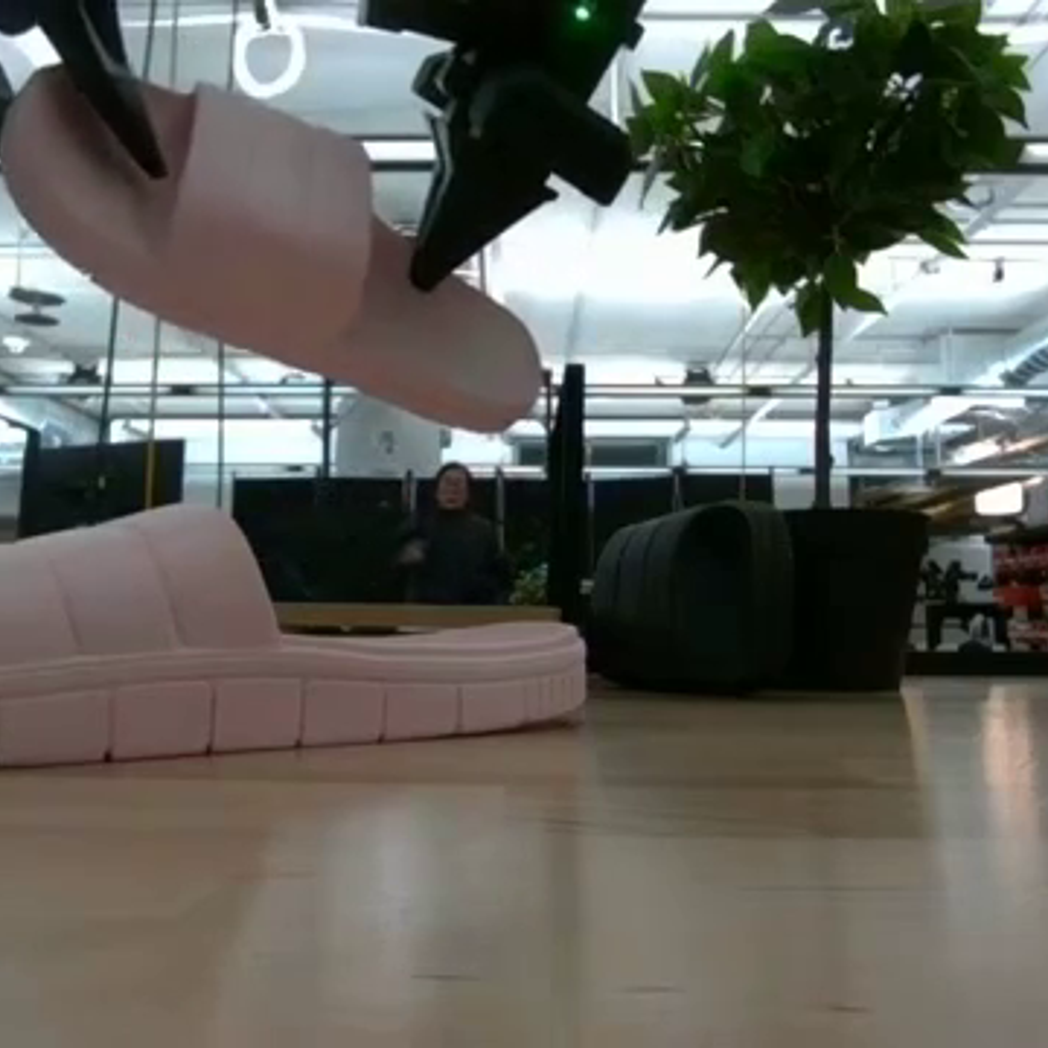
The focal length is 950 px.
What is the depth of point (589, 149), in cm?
36.2
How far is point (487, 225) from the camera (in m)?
0.444
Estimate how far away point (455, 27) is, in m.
0.394
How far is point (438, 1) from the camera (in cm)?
37.2
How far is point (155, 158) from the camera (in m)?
0.344
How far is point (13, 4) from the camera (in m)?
0.384
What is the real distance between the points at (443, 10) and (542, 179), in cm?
7.9
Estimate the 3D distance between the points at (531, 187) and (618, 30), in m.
0.074
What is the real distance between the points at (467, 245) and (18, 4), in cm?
20.7
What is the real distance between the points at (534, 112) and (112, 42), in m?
0.152
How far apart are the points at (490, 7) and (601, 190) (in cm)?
9.6
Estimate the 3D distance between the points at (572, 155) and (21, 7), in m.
0.236
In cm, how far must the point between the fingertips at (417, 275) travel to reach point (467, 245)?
3.0
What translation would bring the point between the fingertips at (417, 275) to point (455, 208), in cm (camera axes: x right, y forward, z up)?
2.0, -2.5, 2.4
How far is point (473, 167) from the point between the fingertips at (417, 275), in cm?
5.9
